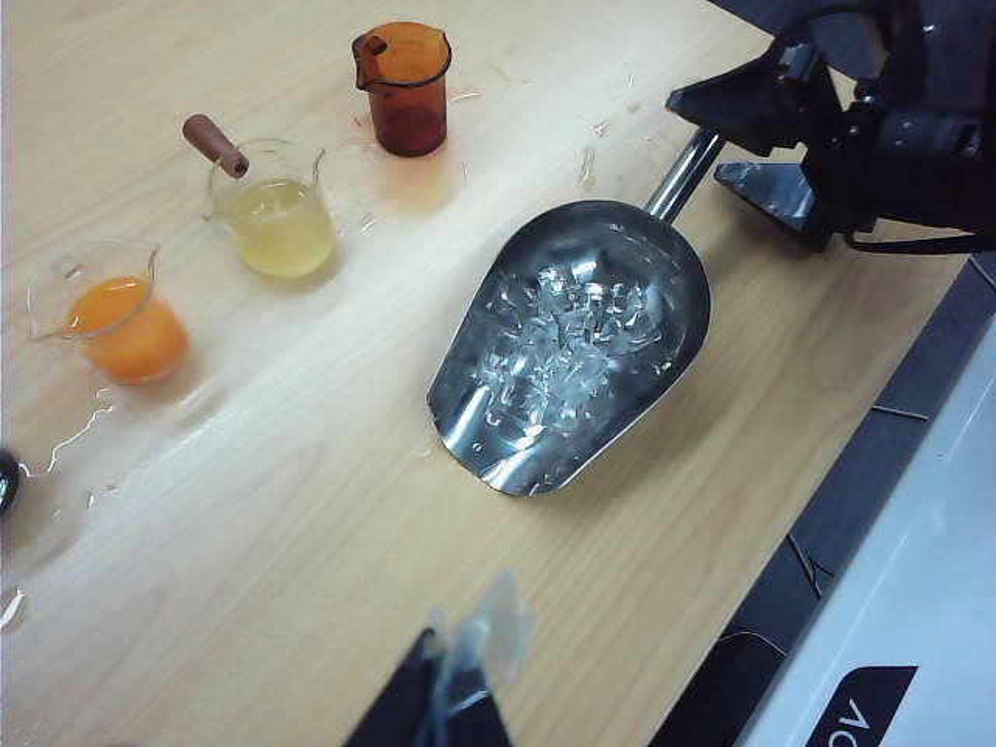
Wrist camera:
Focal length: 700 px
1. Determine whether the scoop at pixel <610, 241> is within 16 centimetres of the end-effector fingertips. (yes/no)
no
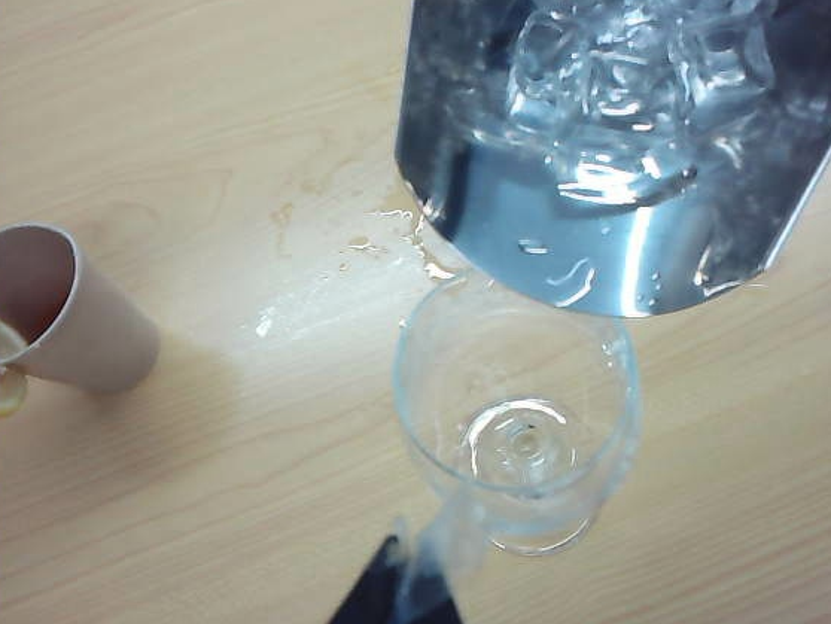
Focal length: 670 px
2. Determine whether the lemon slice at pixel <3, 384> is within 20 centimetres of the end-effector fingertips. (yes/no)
no
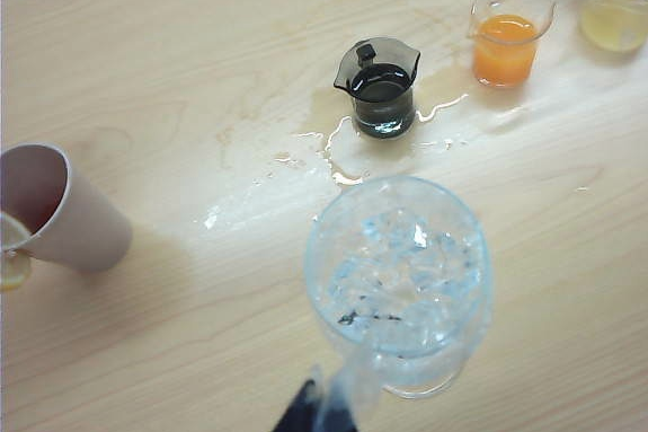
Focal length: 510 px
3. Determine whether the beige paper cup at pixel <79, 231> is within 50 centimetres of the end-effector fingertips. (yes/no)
yes
